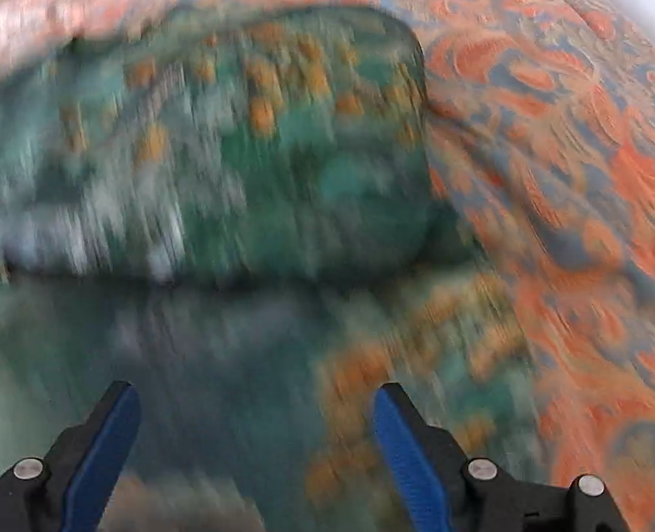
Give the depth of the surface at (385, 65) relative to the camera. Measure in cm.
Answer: around 19.2 cm
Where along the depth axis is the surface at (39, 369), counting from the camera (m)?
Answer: around 0.137 m
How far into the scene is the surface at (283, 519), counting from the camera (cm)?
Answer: around 11.0 cm
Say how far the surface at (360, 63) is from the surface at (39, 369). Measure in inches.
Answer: around 8.3 in
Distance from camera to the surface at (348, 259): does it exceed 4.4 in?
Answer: yes
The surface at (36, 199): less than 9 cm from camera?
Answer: no
